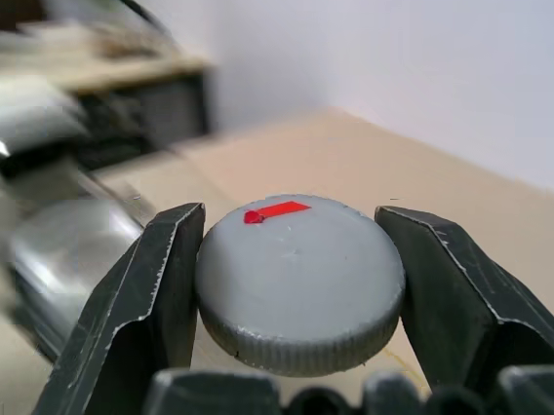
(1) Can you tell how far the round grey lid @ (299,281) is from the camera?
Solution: 0.079m
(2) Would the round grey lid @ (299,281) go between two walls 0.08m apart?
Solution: Yes
